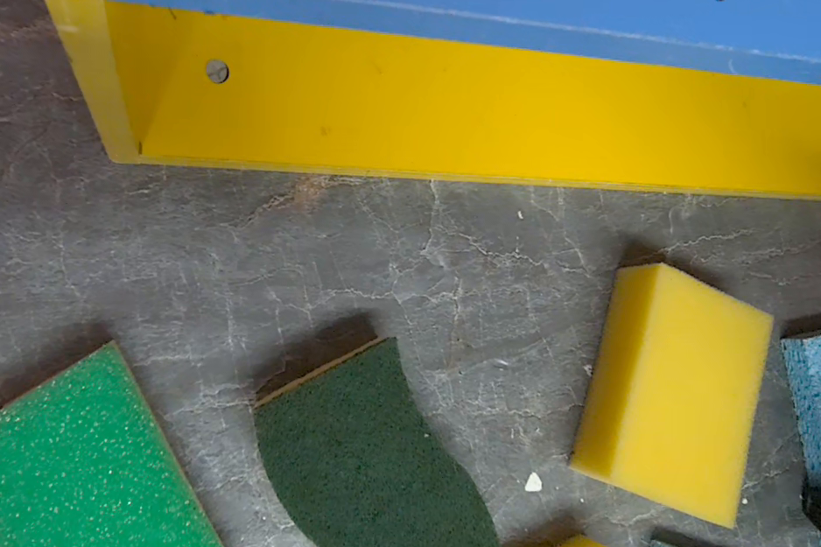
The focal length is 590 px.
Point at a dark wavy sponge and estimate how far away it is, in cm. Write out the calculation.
Position in the image: (373, 490)
Edge pixels: (300, 529), (448, 451)
Span in the image = √((448 - 300)² + (529 - 451)²) = 167 px
True span ≈ 6.8 cm
Depth = focal length × true span / span in the image = 590 × 6.8 / 167 = 24.0 cm
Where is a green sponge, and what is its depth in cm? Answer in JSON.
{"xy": [92, 508], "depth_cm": 21.7}
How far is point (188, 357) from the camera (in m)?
0.250
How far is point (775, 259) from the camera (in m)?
0.332
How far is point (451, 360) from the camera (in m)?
0.278
